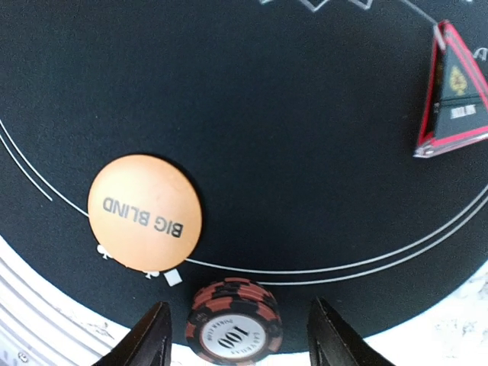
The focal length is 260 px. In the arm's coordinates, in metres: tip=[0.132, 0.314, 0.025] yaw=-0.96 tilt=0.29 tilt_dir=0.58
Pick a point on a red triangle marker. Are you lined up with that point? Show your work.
Red triangle marker: pixel (454, 121)
Going straight down, the gripper lands at: (240, 314)
Gap right in the picture ≈ 0.099 m
Gap up in the picture ≈ 0.077 m
Picture right, in the arm's axes = (cos(yaw), sin(yaw)) = (cos(-0.96), sin(-0.96)) = (0.574, -0.819)
Picture up, in the arm's axes = (-sin(yaw), cos(yaw)) = (0.819, 0.574)
Move = gap right · picture right + gap up · picture up = 0.099 · (0.574, -0.819) + 0.077 · (0.819, 0.574) = (0.120, -0.037) m
Goal = tip + move = (0.132, 0.314) + (0.120, -0.037) = (0.252, 0.277) m
Distance to move = √(0.120² + (-0.037)²) = 0.126 m
Lined up (within 0.02 m)? 0.126 ≥ 0.02, so no
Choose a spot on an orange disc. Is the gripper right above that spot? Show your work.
Orange disc: pixel (145, 210)
Going straight down, the gripper lands at: (240, 314)
Gap right in the picture ≈ -0.037 m
Gap up in the picture ≈ 0.039 m
Picture right, in the arm's axes = (cos(yaw), sin(yaw)) = (cos(-0.96), sin(-0.96)) = (0.574, -0.819)
Picture up, in the arm's axes = (-sin(yaw), cos(yaw)) = (0.819, 0.574)
Move = gap right · picture right + gap up · picture up = -0.037 · (0.574, -0.819) + 0.039 · (0.819, 0.574) = (0.011, 0.053) m
Goal = tip + move = (0.132, 0.314) + (0.011, 0.053) = (0.143, 0.367) m
Distance to move = √(0.011² + 0.053²) = 0.054 m
Lined up (within 0.02 m)? 0.054 ≥ 0.02, so no
